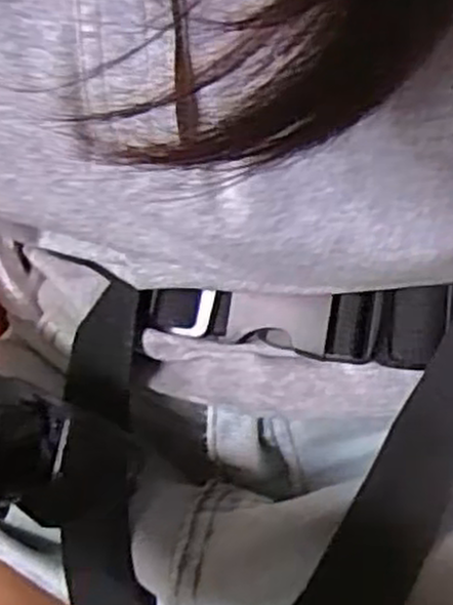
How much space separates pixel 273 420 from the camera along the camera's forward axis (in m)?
0.280

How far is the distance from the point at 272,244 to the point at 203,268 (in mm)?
35

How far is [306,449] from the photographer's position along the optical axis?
0.291 m

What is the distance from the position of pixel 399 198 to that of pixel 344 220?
0.017 metres

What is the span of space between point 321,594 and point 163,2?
19.6 cm

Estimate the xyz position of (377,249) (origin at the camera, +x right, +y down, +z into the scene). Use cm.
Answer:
(4.5, -1.6, 22.6)

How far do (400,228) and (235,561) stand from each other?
0.131m

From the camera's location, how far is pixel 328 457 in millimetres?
295

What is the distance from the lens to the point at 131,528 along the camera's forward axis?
28.8 cm

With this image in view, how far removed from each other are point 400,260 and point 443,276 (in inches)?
0.83

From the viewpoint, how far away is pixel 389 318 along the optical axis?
0.882 ft

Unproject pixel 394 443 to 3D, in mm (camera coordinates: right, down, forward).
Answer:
(57, 47, 264)

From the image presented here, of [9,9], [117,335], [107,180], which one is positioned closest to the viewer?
[9,9]

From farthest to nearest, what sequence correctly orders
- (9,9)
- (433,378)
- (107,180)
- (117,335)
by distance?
(117,335) → (433,378) → (107,180) → (9,9)

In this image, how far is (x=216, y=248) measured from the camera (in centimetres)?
22.8

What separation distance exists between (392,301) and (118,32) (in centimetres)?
13.3

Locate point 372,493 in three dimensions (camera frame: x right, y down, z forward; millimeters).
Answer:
(50, 64, 265)

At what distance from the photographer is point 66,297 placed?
1.067ft

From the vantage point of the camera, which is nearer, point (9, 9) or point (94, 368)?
point (9, 9)

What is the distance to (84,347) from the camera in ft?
0.992

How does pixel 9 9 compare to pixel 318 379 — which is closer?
pixel 9 9

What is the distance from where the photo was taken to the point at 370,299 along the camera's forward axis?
0.263 m

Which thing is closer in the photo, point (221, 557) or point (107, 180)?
point (107, 180)
